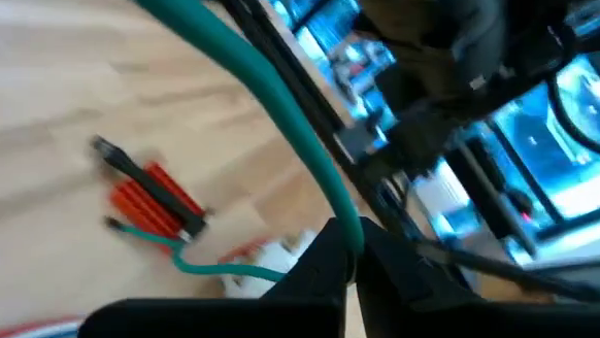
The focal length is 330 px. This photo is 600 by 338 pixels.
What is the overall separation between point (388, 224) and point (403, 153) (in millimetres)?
129

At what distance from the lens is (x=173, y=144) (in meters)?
0.323

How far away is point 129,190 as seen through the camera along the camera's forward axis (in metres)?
0.252

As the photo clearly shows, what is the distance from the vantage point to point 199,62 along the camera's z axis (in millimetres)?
421

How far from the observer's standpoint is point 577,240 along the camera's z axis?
8.980ft

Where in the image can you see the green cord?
(288, 119)

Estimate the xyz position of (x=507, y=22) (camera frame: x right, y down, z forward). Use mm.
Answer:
(105, -74, 164)

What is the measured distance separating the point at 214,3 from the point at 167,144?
311 millimetres

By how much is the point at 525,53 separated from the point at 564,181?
3.546 m

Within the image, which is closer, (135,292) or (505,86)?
(505,86)

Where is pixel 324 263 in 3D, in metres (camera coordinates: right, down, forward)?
(0.005, 0.020, 0.069)

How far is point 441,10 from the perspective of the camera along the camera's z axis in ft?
0.397

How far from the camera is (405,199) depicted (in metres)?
0.579

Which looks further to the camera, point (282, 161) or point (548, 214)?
point (548, 214)

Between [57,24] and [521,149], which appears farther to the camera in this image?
[521,149]

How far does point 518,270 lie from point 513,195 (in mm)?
471

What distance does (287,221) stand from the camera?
0.384 meters

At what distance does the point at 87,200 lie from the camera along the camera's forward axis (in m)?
0.242

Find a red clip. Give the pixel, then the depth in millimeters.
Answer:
(139,203), 253 millimeters
